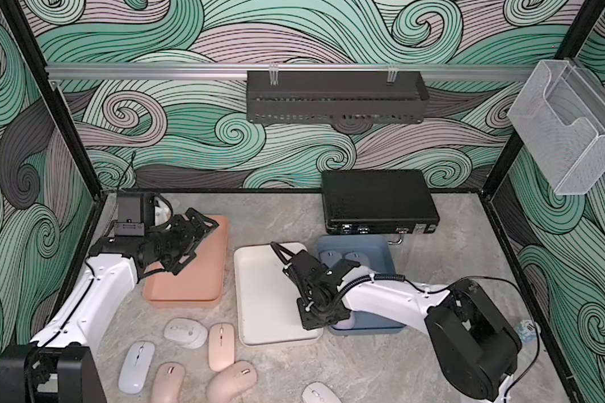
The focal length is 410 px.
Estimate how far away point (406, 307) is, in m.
0.567
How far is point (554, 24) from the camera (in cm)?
89.2
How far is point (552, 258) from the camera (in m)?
1.005
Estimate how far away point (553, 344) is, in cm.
97.8
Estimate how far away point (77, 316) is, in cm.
49.2
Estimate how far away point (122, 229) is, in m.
0.678
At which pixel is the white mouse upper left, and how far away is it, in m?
(191, 333), 0.915 m
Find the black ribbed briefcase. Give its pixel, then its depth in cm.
(351, 206), 111.5 cm
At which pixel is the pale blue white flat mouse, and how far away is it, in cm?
(134, 374), 87.3 cm
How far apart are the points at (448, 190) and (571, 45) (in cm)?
47.0
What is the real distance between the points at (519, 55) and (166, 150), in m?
0.921
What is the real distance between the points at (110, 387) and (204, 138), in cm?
66.8
